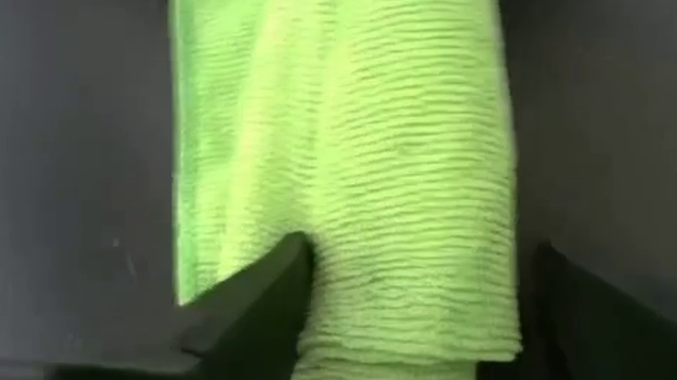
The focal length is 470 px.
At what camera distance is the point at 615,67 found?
0.115m

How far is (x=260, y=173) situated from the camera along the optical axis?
0.386 feet

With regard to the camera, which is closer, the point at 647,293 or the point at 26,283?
the point at 647,293

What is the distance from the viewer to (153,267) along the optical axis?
13.9 centimetres

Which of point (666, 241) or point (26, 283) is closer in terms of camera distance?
point (666, 241)

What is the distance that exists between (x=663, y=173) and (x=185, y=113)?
0.128 metres

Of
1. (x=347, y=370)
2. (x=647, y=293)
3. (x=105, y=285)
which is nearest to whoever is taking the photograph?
(x=647, y=293)

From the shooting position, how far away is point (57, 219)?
6.03 inches

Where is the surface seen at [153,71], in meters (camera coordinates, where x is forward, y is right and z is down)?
(0.154, -0.058, -0.038)

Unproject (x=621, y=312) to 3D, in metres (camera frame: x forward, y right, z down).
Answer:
(0.073, 0.047, 0.020)

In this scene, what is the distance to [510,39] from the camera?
0.125m

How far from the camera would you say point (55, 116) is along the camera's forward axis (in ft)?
0.530

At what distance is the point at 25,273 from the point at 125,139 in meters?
0.050

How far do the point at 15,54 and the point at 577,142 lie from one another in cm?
18.4

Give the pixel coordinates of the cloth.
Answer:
[350, 170]

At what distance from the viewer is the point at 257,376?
75 millimetres

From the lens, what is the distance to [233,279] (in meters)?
0.084

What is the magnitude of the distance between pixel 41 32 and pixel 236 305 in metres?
0.149
